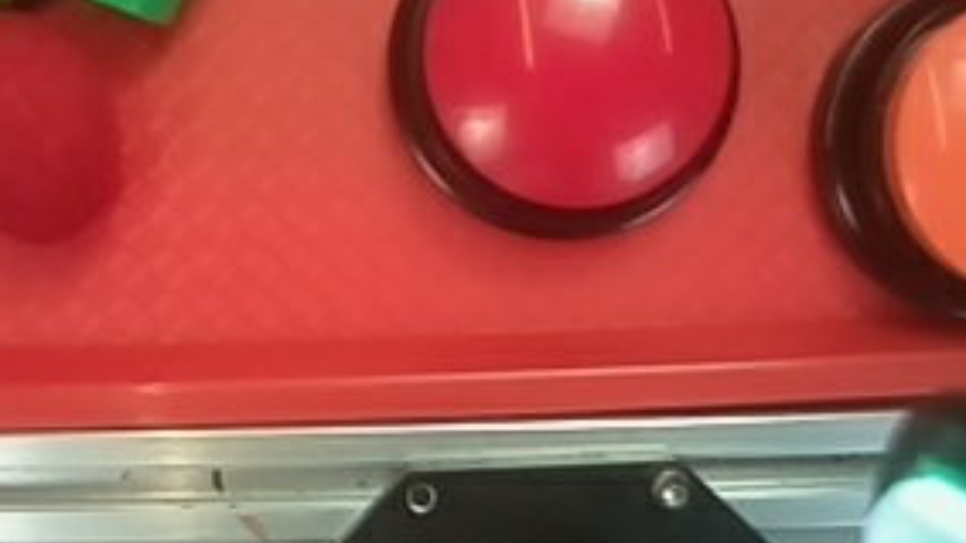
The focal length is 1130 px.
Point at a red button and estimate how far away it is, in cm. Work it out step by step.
Location: (571, 56)
Edges: (390, 64), (739, 64)
Apparent size = 739 - 390 = 349 px
Actual size ≈ 8.2 cm
Distance from the camera = focal length * actual size / apparent size = 1130 * 8.2 / 349 = 26.6 cm
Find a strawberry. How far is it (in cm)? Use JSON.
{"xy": [18, 128], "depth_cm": 24.4}
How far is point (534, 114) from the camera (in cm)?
25.6
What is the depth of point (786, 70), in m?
0.284
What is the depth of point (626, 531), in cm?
26.5
